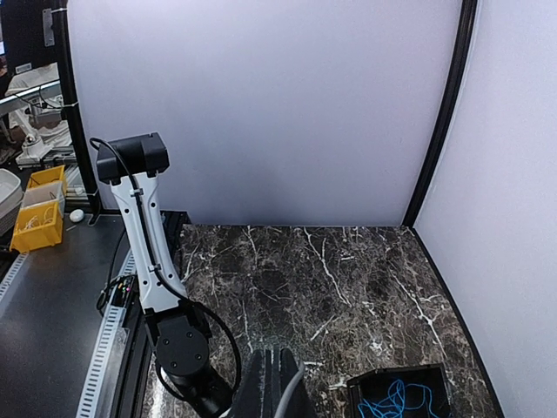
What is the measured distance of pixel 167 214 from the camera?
0.863 meters

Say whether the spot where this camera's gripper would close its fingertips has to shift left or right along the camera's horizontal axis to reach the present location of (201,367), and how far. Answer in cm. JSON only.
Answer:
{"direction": "left", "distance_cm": 7.0}

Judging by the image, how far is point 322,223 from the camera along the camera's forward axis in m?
0.935

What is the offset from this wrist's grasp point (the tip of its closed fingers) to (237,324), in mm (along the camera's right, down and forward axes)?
(-70, 188, 498)

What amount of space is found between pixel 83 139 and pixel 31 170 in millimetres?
695

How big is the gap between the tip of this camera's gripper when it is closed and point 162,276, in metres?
0.295

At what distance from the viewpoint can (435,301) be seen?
653mm

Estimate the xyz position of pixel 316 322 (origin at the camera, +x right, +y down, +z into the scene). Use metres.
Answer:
(0.099, 0.243, 0.607)

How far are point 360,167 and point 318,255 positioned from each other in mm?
278

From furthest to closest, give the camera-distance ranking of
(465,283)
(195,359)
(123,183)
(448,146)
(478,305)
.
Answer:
(448,146) > (465,283) > (478,305) > (123,183) > (195,359)

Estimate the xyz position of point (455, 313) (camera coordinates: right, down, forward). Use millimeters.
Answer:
(475, 264, 633)

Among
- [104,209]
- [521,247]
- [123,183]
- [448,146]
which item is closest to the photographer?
[123,183]

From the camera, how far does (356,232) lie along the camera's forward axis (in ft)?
2.814

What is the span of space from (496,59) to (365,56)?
1.078 feet

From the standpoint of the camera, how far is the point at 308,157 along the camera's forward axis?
797 mm

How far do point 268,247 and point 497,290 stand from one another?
58.4 centimetres

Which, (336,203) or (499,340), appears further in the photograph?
(336,203)

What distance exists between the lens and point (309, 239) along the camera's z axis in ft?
2.700

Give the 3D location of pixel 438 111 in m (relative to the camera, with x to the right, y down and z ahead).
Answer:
(0.476, -0.277, 0.724)

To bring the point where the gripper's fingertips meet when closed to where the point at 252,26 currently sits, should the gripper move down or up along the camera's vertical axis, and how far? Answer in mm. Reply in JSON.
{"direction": "up", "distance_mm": 465}

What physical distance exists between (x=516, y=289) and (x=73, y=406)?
90.5cm

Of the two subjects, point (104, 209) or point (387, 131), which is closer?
point (387, 131)

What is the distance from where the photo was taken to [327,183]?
848 millimetres

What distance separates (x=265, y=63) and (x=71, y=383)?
806 millimetres

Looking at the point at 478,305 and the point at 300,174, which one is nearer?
the point at 478,305

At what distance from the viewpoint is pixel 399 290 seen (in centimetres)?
68.3

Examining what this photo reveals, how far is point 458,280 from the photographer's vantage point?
0.669m
